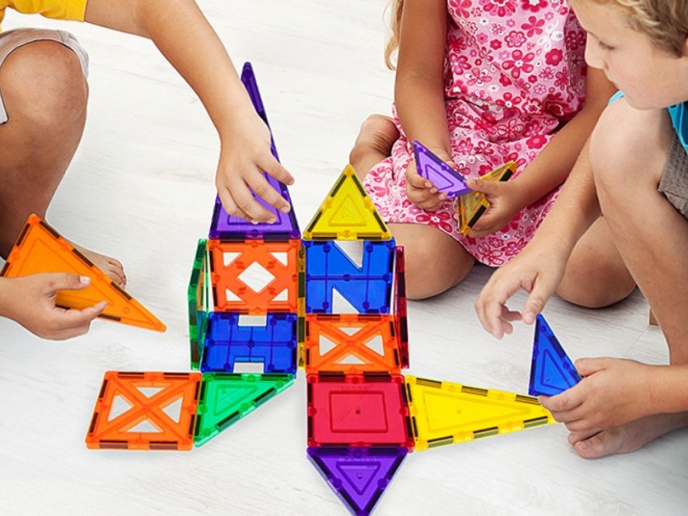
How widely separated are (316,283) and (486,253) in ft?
0.83

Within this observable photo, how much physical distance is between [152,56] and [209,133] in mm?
268

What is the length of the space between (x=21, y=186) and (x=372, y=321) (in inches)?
18.2

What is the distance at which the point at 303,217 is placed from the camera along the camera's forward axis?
1339mm

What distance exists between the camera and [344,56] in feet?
5.55

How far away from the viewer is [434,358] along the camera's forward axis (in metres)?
1.15

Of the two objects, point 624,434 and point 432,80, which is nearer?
point 624,434

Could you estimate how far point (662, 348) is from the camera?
3.79 feet

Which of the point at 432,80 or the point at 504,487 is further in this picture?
the point at 432,80

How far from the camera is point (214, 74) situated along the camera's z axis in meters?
1.05

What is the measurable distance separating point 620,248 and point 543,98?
1.02 feet

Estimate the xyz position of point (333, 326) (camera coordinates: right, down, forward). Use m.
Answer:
(-0.01, 0.08, 1.15)

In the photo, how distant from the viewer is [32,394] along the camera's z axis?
110 cm

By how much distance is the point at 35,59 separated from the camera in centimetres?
115

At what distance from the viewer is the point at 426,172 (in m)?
1.17

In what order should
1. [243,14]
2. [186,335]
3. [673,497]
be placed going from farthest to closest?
[243,14]
[186,335]
[673,497]

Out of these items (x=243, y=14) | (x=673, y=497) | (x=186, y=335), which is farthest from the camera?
(x=243, y=14)

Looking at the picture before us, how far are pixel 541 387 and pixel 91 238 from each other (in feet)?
2.10

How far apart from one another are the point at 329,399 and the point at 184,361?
0.63ft

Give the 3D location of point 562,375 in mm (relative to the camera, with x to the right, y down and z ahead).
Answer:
(226, 122, 1016)

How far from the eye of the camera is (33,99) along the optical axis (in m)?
1.14

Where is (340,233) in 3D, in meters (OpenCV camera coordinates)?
(0.00, -0.03, 1.09)

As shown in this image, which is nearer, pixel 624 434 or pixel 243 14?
pixel 624 434
